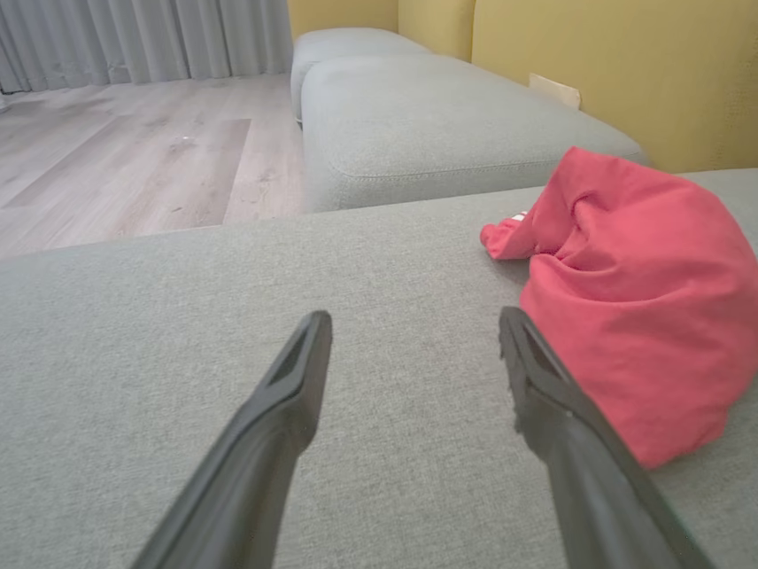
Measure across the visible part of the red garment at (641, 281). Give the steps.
True size: about 14.4 cm
Edges: (557, 168), (732, 403)
Size in the image = sqrt((732 - 557)^2 + (403 - 168)^2) = 293 px
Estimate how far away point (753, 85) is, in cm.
61.3
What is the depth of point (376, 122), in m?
0.751
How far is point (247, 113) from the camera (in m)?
2.346
